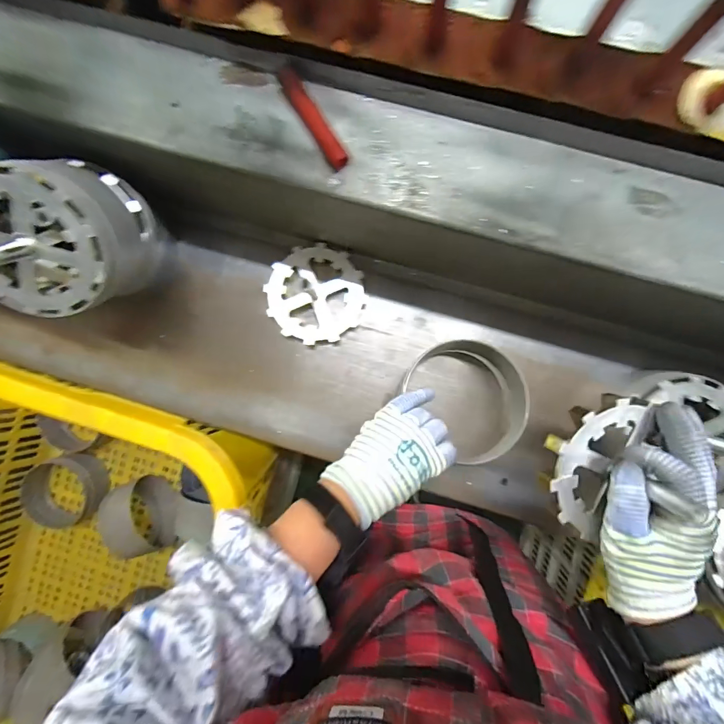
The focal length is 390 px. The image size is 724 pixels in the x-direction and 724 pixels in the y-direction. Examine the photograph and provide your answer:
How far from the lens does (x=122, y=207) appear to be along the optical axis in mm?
394

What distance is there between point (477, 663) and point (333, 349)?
34.7 centimetres

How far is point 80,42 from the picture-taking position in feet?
1.115

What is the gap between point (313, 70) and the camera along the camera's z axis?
1.011 feet

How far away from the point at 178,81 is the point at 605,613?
0.583m

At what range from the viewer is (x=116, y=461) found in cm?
82.7

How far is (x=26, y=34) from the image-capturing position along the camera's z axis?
1.122 ft

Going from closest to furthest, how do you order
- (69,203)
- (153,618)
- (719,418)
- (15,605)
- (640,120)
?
(153,618) < (640,120) < (69,203) < (719,418) < (15,605)

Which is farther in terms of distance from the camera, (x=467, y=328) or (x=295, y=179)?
(x=467, y=328)

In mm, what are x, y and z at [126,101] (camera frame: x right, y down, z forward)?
(-206, -228, 339)

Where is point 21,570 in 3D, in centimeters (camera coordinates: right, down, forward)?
(-73.7, 45.1, 83.9)

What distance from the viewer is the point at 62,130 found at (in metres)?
0.354

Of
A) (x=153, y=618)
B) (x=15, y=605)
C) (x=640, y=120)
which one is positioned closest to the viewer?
(x=153, y=618)

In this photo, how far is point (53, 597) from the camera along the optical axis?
2.804 ft

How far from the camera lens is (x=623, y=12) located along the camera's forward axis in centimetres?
30.0

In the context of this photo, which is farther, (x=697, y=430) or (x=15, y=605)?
(x=15, y=605)

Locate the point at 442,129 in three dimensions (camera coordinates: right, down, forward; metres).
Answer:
(0.066, -0.192, 0.320)

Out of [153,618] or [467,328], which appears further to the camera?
[467,328]

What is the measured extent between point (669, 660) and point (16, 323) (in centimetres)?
78.6

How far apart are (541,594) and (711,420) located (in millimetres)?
265

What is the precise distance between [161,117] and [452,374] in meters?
0.408

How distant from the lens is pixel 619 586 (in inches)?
11.97

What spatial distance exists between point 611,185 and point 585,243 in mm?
50
